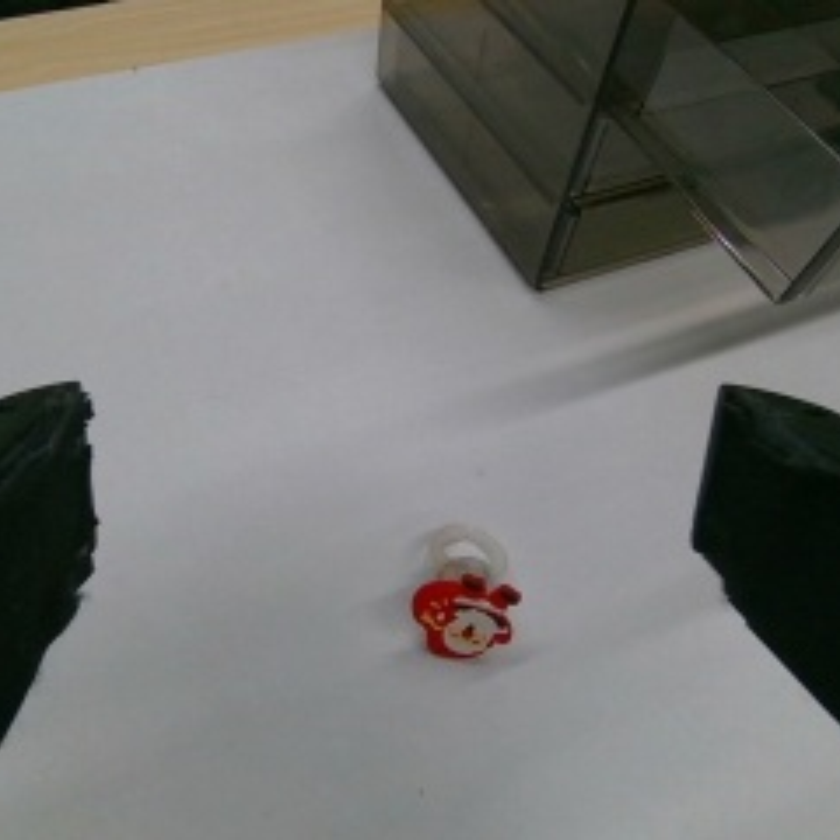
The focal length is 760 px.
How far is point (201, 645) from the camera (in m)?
0.184
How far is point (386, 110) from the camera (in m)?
0.312
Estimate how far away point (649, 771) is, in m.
0.173
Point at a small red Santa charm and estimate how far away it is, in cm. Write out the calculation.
Position in the image: (463, 603)
Edges: (428, 585), (509, 605)
Apparent size = sqrt((509 - 428)**2 + (605 - 585)**2) = 83 px
Real size ~ 1.9 cm
Distance = focal length * real size / apparent size = 760 * 1.9 / 83 = 17.4 cm
